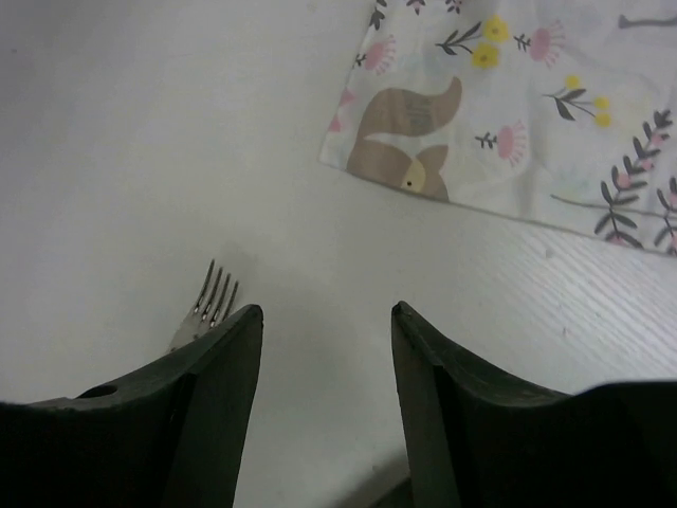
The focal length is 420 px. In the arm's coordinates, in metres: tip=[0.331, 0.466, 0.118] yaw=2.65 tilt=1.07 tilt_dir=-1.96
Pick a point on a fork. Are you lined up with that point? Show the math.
Fork: pixel (205, 314)
Spot straight below the gripper: (360, 319)
Gap right in the image ≈ -0.094 m
Gap up in the image ≈ 0.004 m
Image right, in the arm's axes = (cos(yaw), sin(yaw)) = (cos(2.65), sin(2.65)) = (-0.882, 0.472)
Image up, in the arm's axes = (-sin(yaw), cos(yaw)) = (-0.472, -0.882)
Move = gap right * image right + gap up * image up = -0.094 * (-0.882, 0.472) + 0.004 * (-0.472, -0.882) = (0.081, -0.048) m
Target = tip + move = (0.331, 0.466) + (0.081, -0.048) = (0.412, 0.418) m
Length of the move = sqrt(0.081^2 + (-0.048)^2) = 0.094 m
Lined up (within 0.02 m)? 0.094 >= 0.02, so no
